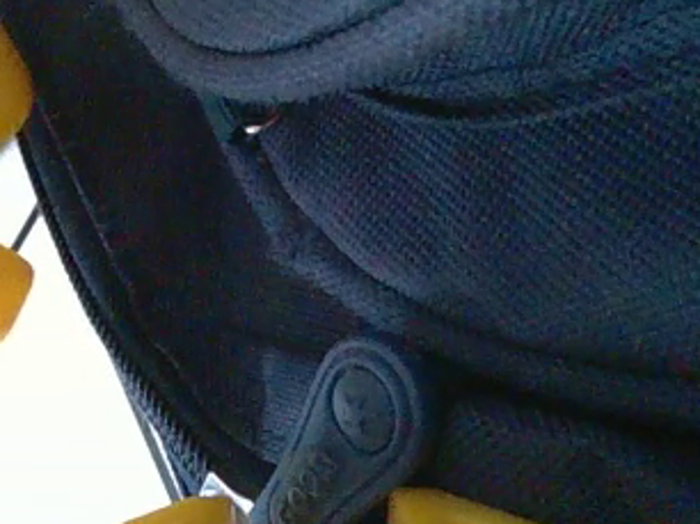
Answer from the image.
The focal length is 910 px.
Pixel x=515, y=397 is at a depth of 8.5 cm.
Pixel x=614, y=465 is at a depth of 7.8 cm.
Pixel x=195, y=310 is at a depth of 11.9 cm.
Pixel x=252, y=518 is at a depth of 10.0 cm.
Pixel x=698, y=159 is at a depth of 7.0 cm.
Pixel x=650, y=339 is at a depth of 7.4 cm.
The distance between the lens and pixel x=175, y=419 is 11.4 cm.
